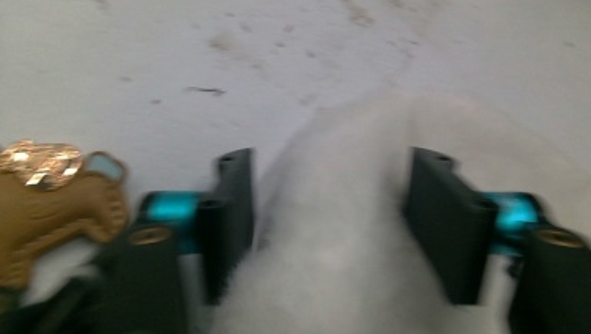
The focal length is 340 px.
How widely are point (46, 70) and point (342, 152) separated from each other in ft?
0.349

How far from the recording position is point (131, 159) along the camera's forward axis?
0.357ft

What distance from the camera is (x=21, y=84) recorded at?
0.366ft

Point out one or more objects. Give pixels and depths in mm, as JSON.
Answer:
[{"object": "gold ornament", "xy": [41, 196], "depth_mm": 92}]

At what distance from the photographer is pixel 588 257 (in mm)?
61

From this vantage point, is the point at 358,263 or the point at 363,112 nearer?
the point at 358,263

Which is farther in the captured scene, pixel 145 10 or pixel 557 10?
pixel 557 10

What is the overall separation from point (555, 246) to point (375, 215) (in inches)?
2.30

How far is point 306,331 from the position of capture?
84 mm

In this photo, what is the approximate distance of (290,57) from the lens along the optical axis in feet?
0.486

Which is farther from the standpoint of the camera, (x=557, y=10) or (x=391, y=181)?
(x=557, y=10)

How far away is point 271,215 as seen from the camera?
10.8 centimetres

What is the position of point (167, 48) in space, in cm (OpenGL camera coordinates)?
(-4.9, 4.6, -13.4)

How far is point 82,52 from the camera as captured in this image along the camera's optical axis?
123 millimetres

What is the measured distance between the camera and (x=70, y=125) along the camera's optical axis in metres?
0.109

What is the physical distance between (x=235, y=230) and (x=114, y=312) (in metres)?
0.032

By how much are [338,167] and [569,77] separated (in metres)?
0.172

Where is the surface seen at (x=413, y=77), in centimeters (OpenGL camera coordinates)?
(5.6, 4.2, -16.2)
